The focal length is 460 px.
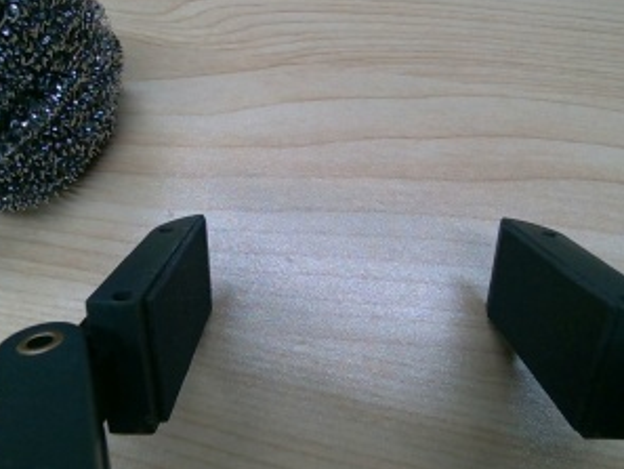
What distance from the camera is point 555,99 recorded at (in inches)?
5.47

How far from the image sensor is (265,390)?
99mm

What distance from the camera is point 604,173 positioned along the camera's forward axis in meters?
0.126

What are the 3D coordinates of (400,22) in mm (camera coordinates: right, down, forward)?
(30, -72, 155)

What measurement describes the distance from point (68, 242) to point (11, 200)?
0.052 feet

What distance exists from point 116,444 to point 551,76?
0.157 metres

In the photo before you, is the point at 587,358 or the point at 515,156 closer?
the point at 587,358

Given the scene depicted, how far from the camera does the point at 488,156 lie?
12.9 cm

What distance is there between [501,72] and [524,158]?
0.034m

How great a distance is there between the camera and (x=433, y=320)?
0.106 metres

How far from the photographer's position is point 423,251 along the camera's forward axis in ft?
0.376

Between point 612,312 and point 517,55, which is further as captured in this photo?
point 517,55

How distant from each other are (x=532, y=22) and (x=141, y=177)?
13.9 centimetres

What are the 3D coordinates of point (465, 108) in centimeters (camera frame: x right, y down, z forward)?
(4.6, -3.8, 13.7)

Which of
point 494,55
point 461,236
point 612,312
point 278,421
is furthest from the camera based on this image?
point 494,55

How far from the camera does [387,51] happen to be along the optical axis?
148 mm

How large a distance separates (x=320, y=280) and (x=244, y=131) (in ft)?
0.167

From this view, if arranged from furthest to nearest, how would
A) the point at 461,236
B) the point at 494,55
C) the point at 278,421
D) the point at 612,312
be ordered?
1. the point at 494,55
2. the point at 461,236
3. the point at 278,421
4. the point at 612,312

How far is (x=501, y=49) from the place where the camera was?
0.149 meters

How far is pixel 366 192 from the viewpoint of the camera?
0.123 metres

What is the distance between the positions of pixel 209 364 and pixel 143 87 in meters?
0.088

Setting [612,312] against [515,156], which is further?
[515,156]

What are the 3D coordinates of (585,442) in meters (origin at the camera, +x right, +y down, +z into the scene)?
(0.056, 0.043, 0.094)
